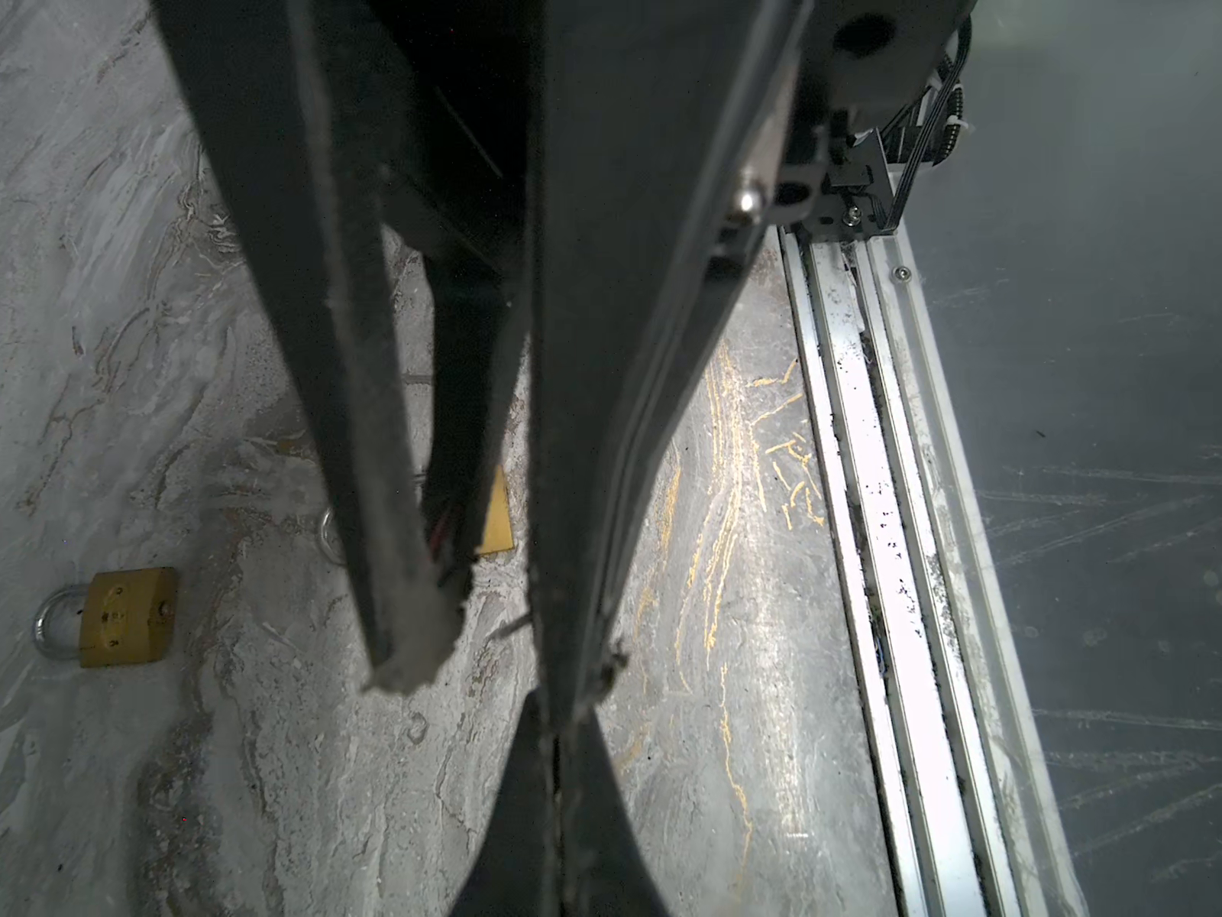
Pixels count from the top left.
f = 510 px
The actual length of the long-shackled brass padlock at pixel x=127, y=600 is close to 86 mm.
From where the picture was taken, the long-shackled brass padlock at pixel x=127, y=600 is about 288 mm away.
